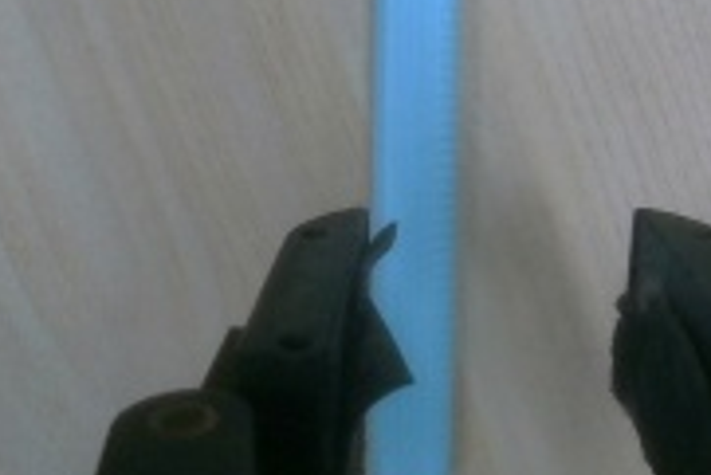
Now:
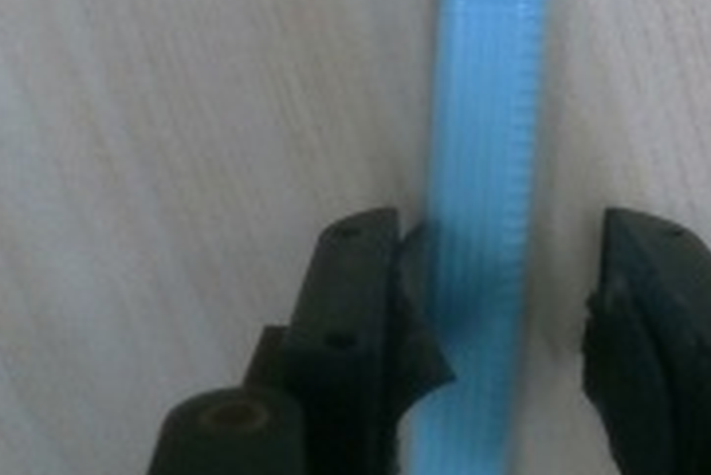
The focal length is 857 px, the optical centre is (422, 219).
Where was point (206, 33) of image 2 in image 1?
out of view
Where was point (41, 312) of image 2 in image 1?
[53, 230]
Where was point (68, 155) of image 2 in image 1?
[77, 92]
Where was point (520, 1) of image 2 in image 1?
out of view
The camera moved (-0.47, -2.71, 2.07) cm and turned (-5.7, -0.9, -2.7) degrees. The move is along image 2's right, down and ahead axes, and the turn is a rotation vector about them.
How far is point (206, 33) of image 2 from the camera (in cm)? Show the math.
In image 1: out of view, so can't triangulate
Depth by eye ≈ 10.6 cm
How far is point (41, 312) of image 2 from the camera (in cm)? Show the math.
In image 1: (53, 230)
Lens distortion: small
Corrected for the turn = (53, 230) rotated by (5.7, 0.9, 2.7) degrees = (69, 128)
Shift in y = 128 - 312 = -184 px
Pixels from centre = 128 - 219 = -91 px
Depth = (focal length · move down - pixels from centre · move ahead) / shift = (857 · (-2.71) - (-91) · 2.07) / (-184) = (-2322.47 - (-188.37)) / (-184) = -2134.1 / (-184) = 11.6 cm
